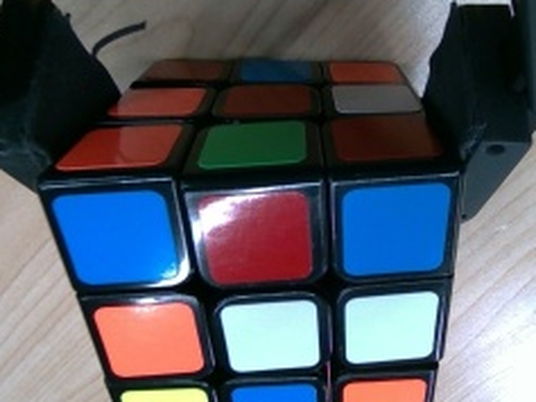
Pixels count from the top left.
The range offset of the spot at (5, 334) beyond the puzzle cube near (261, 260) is 8.7 cm.
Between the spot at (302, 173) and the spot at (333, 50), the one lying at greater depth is the spot at (333, 50).
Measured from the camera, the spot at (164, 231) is 6.9 cm away.
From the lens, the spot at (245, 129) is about 7.5 cm away.
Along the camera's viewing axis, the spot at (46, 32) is 7.3 cm out.
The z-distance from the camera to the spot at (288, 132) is 7.3 cm.
